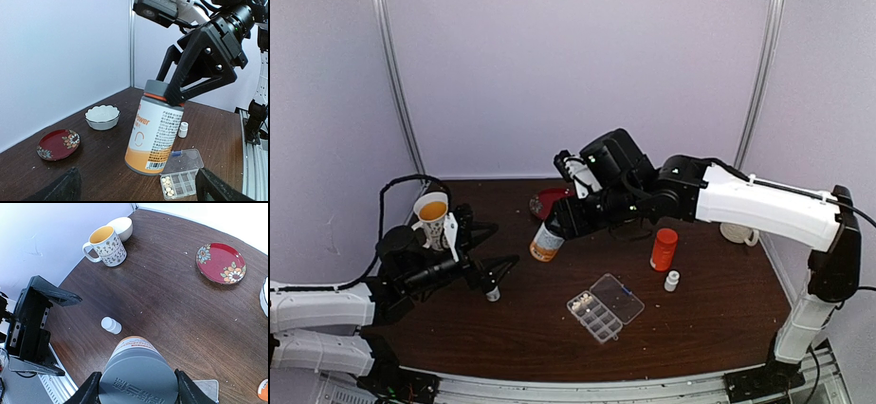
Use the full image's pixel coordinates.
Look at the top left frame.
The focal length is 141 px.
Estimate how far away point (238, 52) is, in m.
0.12
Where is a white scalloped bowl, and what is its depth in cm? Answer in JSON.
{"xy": [102, 116], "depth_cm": 57.1}
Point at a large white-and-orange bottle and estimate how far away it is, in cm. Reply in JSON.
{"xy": [153, 134], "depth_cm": 14.5}
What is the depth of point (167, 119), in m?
0.14
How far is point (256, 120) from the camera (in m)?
0.42
